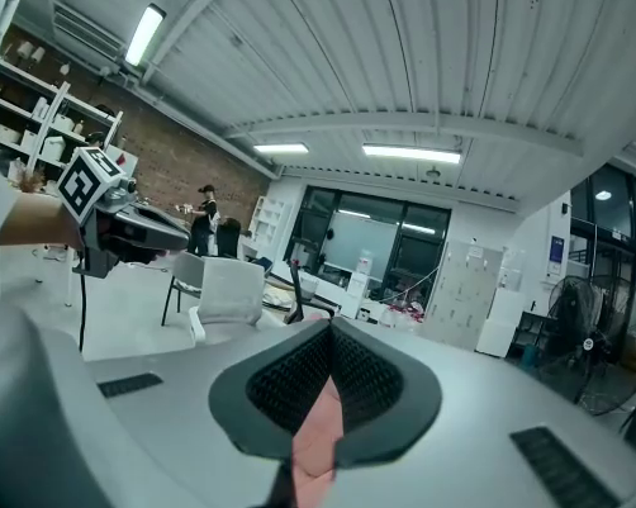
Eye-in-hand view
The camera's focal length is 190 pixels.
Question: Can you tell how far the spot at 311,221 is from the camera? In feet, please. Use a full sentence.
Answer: Relative to the camera, the spot at 311,221 sits at a depth of 15.2 feet.

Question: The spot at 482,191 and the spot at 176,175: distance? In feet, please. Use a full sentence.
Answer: The distance of the spot at 482,191 from the spot at 176,175 is about 18.3 feet.

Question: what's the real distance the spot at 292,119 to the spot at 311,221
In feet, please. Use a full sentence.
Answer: The Euclidean distance from the spot at 292,119 to the spot at 311,221 measures 8.3 feet.

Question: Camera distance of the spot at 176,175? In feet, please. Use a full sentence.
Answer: As far as I can tell, the spot at 176,175 is 9.8 feet from the camera.

